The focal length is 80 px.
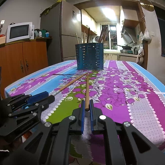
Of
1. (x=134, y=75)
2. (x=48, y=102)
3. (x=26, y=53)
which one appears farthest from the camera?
(x=26, y=53)

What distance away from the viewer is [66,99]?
0.174m

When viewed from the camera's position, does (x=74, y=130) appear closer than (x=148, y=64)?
Yes

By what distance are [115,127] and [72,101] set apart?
0.395 feet

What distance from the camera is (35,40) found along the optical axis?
809mm

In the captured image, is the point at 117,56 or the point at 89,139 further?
the point at 117,56

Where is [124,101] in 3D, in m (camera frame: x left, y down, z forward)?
(-0.089, 0.040, 0.145)

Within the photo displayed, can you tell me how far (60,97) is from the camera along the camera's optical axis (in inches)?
7.23

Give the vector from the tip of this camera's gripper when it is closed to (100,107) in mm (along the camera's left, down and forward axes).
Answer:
(-25, 8, 13)

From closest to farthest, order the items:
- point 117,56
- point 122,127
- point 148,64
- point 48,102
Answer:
1. point 122,127
2. point 48,102
3. point 148,64
4. point 117,56

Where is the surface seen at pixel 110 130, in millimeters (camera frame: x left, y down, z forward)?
(-24, 43, 56)

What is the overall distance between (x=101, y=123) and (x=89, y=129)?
3.7cm

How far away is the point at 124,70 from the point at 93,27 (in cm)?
299.3

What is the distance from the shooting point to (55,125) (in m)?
0.071

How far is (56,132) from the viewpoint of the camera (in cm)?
6.3

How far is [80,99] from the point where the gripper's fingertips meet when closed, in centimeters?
4.5

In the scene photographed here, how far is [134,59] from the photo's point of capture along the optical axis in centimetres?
138.5

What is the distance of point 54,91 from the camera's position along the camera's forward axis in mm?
213

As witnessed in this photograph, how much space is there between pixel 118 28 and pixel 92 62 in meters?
3.676

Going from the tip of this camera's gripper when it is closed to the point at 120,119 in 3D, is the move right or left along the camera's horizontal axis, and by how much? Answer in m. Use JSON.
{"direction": "right", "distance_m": 0.051}

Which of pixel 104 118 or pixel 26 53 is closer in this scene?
pixel 104 118

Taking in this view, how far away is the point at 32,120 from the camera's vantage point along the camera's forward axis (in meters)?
0.084

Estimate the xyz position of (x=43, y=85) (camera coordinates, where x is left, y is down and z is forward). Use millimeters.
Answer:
(145, 11, 261)

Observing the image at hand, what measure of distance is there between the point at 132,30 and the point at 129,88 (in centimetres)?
245.1

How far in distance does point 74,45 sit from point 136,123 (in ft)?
4.345

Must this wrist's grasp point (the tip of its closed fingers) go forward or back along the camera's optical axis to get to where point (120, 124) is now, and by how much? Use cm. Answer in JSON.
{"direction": "back", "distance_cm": 6.1}

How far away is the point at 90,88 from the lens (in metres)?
0.215
